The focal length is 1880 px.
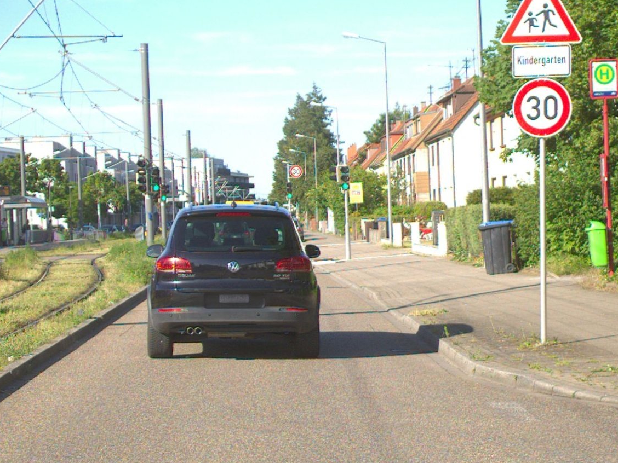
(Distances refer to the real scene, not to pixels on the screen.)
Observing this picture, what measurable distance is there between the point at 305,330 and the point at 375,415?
4860 mm

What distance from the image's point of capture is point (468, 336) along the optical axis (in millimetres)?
21435

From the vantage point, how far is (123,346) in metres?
22.3

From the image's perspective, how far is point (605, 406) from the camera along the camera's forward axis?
14.8 m

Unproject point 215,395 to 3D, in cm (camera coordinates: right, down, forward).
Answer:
(-81, 140, 1608)

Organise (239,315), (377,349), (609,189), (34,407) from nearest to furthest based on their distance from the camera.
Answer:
(34,407), (239,315), (377,349), (609,189)

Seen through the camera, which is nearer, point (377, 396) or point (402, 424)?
point (402, 424)

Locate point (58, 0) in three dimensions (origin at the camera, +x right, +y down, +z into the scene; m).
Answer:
(-5.88, -5.38, 44.17)

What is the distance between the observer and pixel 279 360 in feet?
64.5

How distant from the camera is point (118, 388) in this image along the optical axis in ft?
54.9

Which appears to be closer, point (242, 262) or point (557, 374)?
point (557, 374)

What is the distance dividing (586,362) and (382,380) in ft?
6.20

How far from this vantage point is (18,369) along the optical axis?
17.4 meters

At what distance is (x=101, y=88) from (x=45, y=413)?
4816cm

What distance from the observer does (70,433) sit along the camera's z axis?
13.3 meters

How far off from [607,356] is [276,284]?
3444mm

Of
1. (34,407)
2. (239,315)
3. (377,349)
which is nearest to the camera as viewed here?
(34,407)

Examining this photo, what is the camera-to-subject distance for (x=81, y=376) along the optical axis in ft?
59.0

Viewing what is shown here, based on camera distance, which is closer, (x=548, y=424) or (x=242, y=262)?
(x=548, y=424)

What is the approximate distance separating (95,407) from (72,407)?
0.19m

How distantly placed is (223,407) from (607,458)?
13.6 ft

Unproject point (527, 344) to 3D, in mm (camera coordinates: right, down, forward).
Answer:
(2298, 1180, 19739)

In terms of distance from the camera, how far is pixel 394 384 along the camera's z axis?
16.9 meters
